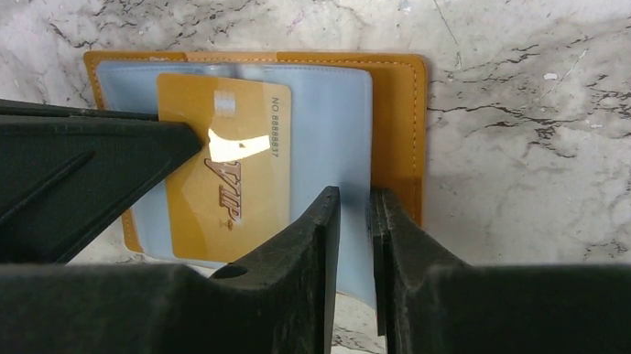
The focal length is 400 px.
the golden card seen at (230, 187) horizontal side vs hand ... left
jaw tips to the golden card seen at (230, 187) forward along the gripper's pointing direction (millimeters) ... 12
